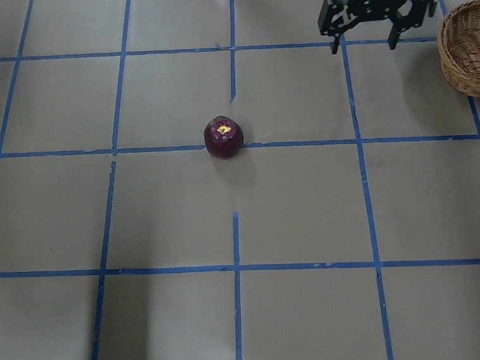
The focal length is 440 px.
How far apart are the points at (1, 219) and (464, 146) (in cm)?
90.2
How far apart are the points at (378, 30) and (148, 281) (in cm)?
72.1
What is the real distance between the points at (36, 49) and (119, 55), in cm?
19.5
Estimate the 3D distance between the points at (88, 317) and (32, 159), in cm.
34.0
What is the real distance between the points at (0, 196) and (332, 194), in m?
0.643
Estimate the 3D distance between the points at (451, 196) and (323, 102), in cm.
30.0
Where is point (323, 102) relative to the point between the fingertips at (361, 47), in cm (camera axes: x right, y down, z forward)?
-1.5, 6.4, 20.9
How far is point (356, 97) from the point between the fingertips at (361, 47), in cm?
22.2
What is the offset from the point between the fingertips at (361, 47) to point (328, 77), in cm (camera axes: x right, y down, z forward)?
0.3, 0.8, 23.7
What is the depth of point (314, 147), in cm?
87.2
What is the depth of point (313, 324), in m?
0.741
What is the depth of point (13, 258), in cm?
81.0
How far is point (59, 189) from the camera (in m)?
0.866
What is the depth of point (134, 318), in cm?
76.1
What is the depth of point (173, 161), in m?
0.875
